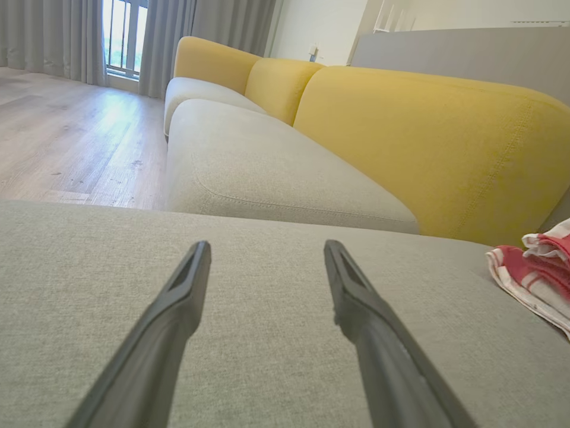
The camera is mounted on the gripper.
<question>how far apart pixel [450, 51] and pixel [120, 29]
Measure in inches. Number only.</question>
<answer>124.8</answer>
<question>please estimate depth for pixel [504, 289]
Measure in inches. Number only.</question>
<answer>14.4</answer>
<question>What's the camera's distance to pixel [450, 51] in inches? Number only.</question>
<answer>45.2</answer>
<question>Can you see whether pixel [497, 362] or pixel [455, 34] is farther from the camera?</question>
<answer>pixel [455, 34]</answer>
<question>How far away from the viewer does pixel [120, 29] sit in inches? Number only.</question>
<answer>114.0</answer>
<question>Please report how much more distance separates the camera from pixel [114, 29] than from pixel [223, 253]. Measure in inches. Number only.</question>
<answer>103.0</answer>
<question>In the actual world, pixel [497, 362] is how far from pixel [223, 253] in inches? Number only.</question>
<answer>9.5</answer>
